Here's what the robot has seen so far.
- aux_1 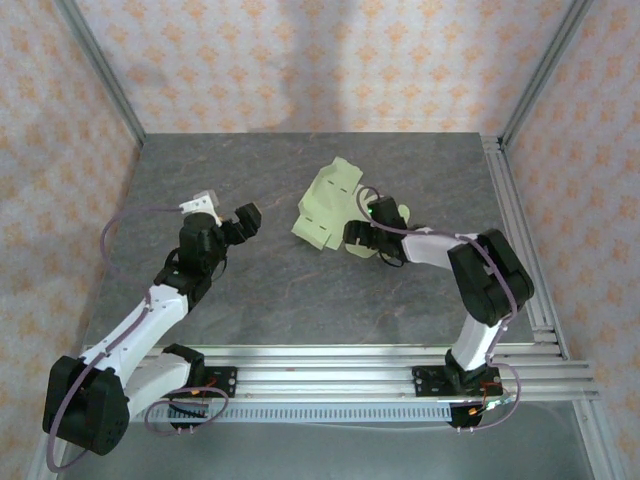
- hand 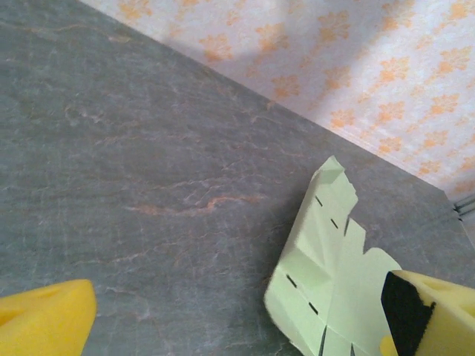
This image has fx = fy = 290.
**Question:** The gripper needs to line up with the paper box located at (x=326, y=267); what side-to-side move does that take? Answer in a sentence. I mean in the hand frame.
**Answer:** The lateral shift required before the jaws line up with the paper box located at (x=326, y=267) is 10.3 cm right.

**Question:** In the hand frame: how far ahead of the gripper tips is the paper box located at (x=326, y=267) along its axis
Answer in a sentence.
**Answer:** Along the gripper's pointing direction, the paper box located at (x=326, y=267) lies ahead of the fingertips by 19.0 cm.

